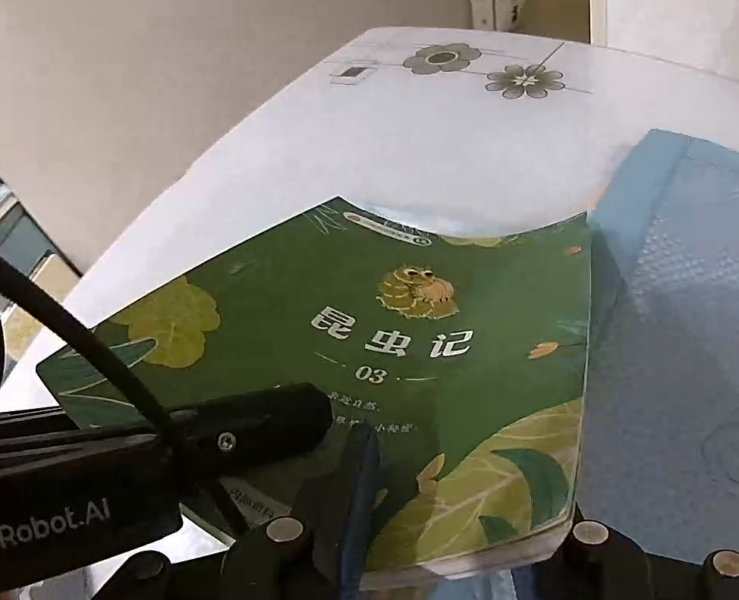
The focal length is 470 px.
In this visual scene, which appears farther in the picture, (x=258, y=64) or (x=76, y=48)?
(x=258, y=64)

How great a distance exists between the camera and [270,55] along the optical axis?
1.338 metres

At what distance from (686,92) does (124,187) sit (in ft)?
4.228

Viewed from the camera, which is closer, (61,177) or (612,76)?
(612,76)

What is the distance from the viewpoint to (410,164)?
358mm

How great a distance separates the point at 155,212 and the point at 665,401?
46.4 cm

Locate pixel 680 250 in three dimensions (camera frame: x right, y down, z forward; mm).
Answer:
(182, -31, 231)

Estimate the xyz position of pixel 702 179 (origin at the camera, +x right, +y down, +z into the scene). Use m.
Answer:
(0.231, -0.089, 0.261)

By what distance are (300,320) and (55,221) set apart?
4.075 feet

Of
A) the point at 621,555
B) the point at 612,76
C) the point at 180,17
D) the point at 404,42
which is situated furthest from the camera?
the point at 180,17

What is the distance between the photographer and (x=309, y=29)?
1.402 metres

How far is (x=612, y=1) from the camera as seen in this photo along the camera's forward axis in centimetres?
37.0

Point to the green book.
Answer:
(426, 332)

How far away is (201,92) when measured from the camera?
1.212 meters

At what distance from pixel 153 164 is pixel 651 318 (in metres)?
1.309

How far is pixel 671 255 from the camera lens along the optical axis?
231 mm

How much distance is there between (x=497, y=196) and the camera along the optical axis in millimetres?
307

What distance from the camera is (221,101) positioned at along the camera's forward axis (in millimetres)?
1278

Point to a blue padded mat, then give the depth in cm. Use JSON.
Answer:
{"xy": [729, 316], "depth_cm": 19.6}
